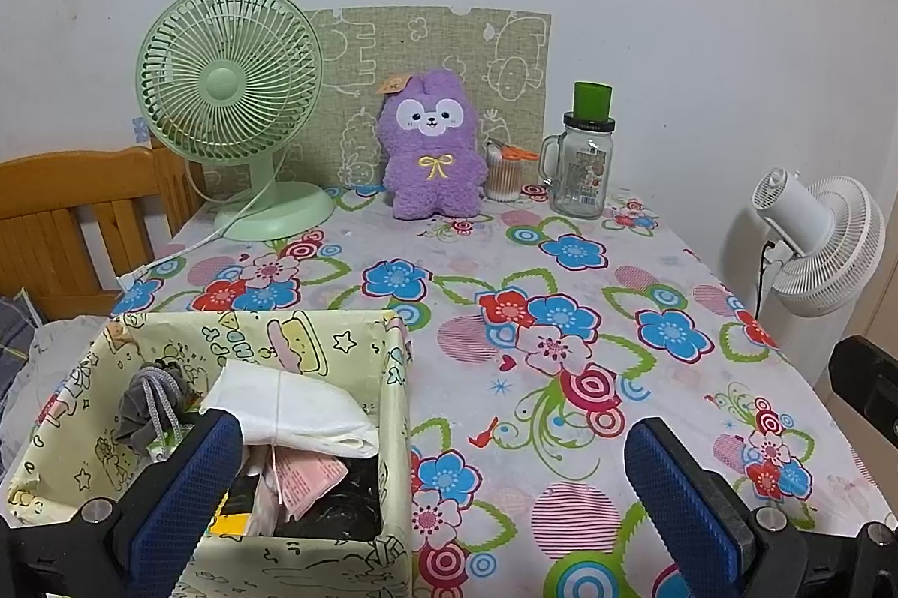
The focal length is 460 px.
Q1. If the green lid were shoved sideways into the fluffy purple plush animal, which side of the green lid would take the hit, left or right, as the camera sees it?
A1. Left.

Q2. To switch this shot from landscape to portrait, suppose you rotate it a quarter turn to the left, counterclockwise. Would the mint-green desk fan then sit below or above the fluffy purple plush animal?
A2. Below.

Q3. Suppose the image is cut in two down the middle and only the left piece is saved. Is the mint-green desk fan in the saved piece?
A3. Yes.

Q4. If you cut the picture in two and binned the half with the green lid, which half, left or right, did you bin?
A4. Right.

Q5. If the goal is to get the white cloth near [290, 409] nearer the photo's vertical midline, should I tap its left or right side?
A5. Left.

